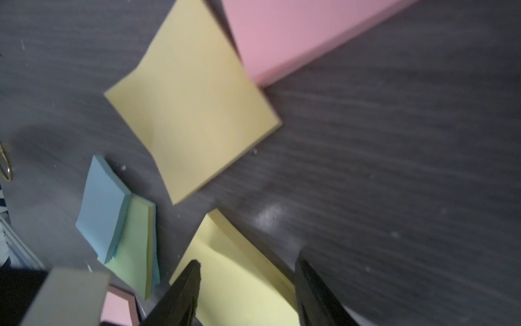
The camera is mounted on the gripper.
Sweeping your gaze from the left side of the picture, which of the pink page at (x=285, y=32) or the curled yellow page at (x=188, y=102) would you notice later?
A) the pink page
B) the curled yellow page
A)
If a radar at the camera scanned the scene, which of the curled yellow page at (x=188, y=102) or the pink page at (x=285, y=32) would give the shorter echo delay?
A) the curled yellow page
B) the pink page
B)
Suppose the image is mirrored top-to-bottom; is the curled yellow page at (x=188, y=102) then positioned lower in it than the pink page at (x=285, y=32)?
A) no
B) yes
A)
Compared with the curled yellow page at (x=188, y=102), does the pink page at (x=285, y=32) have more room between it and the photo's bottom edge?
A) yes
B) no
A)
In a mirror-image copy of this photo, is the curled yellow page at (x=188, y=102) to the right or left of the pink page at (x=285, y=32)?
A) left
B) right
B)
If a depth map placed the curled yellow page at (x=188, y=102) at the distance where the pink page at (x=285, y=32) really is, would the mapped distance for the curled yellow page at (x=188, y=102) be too high or too low?
A) too high
B) too low
B)
